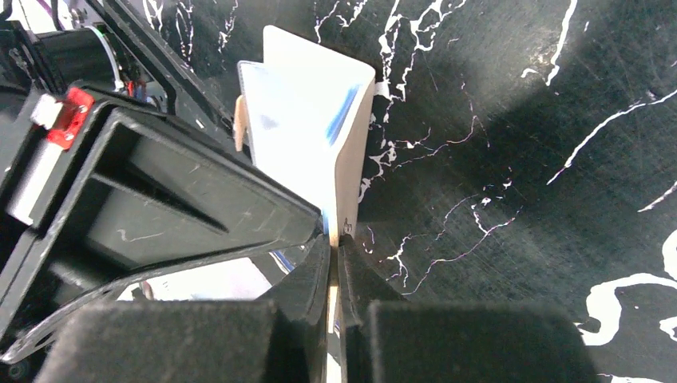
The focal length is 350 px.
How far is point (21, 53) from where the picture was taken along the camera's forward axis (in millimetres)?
285

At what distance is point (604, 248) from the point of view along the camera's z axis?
0.134m

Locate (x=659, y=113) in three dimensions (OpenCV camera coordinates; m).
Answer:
(0.099, -0.025, 0.106)

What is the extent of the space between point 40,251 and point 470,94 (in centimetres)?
16.8

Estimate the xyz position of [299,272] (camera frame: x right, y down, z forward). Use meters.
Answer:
(-0.011, 0.022, 0.098)

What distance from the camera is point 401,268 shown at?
0.717 feet

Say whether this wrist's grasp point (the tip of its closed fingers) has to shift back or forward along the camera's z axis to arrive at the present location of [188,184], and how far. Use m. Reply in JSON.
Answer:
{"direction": "back", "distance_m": 0.021}

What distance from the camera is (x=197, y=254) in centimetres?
13.2

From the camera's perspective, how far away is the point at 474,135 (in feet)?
0.485

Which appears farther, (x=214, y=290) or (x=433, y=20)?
(x=214, y=290)

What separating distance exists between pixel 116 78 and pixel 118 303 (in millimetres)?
397

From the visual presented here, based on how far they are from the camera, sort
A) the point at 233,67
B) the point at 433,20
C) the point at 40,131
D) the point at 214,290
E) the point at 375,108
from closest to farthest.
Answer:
the point at 40,131 → the point at 433,20 → the point at 375,108 → the point at 233,67 → the point at 214,290

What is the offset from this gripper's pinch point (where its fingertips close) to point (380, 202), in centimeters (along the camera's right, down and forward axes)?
(2.6, -1.5, 5.5)

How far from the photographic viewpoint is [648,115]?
10.8cm

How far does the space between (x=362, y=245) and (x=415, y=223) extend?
5.2 cm

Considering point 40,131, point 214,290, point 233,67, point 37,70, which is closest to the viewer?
point 40,131

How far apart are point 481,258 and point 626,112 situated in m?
0.089

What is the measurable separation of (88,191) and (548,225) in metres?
0.176

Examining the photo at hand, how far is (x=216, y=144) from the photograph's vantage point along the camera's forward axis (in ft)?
0.496

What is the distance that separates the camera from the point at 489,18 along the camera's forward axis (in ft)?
0.409

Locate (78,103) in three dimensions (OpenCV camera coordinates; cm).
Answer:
(-8.4, -2.9, 11.0)

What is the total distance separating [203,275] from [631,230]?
518 mm

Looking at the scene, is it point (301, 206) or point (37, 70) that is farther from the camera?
point (37, 70)

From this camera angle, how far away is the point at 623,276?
133 millimetres

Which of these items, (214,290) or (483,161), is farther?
(214,290)

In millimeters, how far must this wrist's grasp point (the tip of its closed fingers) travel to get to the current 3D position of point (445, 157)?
65

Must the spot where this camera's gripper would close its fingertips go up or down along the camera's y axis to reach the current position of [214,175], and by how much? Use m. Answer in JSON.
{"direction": "up", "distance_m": 0.026}
